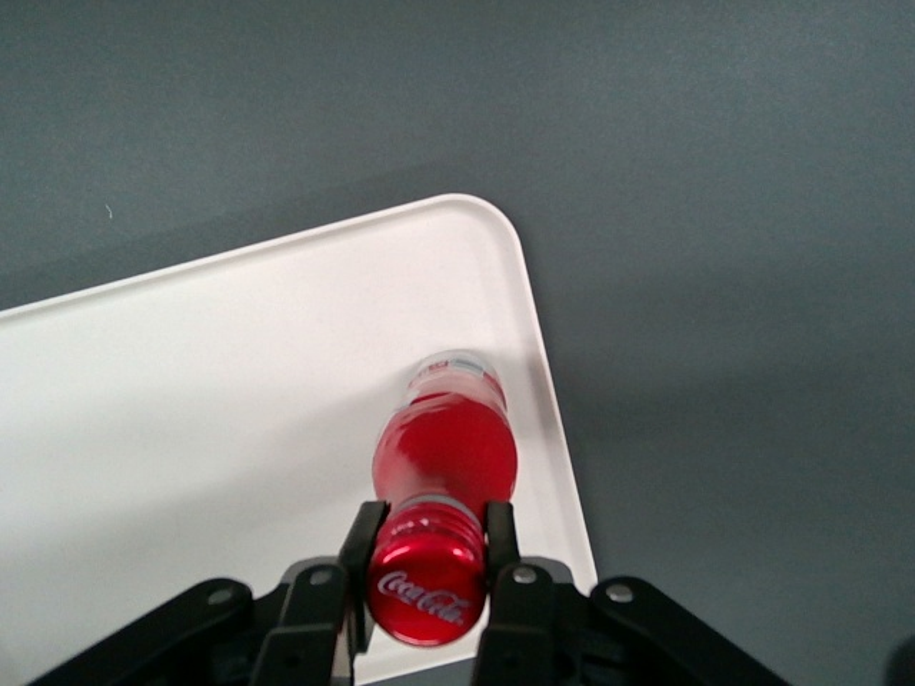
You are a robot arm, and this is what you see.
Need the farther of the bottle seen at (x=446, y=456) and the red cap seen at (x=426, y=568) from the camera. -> I think the bottle.
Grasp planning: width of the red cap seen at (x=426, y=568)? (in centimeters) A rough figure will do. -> Approximately 3 cm.
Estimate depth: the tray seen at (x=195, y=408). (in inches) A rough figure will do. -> The depth is 12 in.
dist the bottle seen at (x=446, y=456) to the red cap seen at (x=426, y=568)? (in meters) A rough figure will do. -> Approximately 0.05 m.
